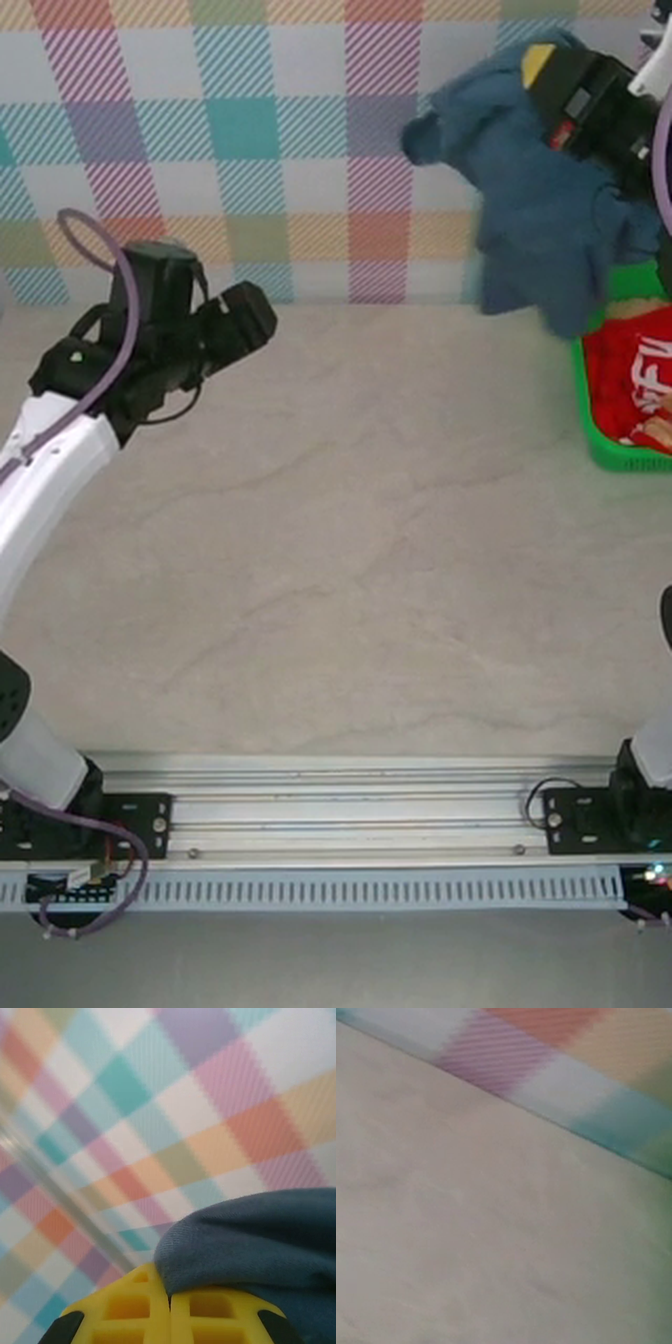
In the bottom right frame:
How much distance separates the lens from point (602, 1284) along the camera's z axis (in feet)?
1.808

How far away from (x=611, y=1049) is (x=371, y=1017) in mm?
218

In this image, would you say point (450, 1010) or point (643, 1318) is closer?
point (450, 1010)

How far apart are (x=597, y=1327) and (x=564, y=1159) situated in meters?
0.174

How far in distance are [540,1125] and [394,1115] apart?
0.558 ft

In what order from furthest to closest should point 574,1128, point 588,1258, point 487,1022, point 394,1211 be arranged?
point 574,1128
point 588,1258
point 487,1022
point 394,1211

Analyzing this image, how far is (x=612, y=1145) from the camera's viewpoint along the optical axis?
0.660m

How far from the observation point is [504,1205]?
20.18 inches

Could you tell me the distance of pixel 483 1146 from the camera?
525 mm

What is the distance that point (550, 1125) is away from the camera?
0.593m

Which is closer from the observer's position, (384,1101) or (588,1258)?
(384,1101)

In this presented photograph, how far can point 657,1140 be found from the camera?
2.131ft

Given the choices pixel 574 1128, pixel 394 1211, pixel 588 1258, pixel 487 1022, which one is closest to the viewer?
pixel 394 1211

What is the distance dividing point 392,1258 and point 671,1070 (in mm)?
317

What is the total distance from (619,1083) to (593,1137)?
10.1 centimetres

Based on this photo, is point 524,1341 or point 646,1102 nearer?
point 524,1341

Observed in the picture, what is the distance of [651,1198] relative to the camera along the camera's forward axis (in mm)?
650

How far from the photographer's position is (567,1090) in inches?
22.61

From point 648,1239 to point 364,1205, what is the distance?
0.333 m

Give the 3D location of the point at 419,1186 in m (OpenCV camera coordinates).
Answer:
(-0.072, 0.009, 0.465)

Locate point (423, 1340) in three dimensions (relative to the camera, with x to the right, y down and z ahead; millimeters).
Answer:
(-61, 126, 414)

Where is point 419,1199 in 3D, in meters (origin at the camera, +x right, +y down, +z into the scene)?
(-0.071, 0.020, 0.460)

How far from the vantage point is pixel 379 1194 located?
43.7 cm
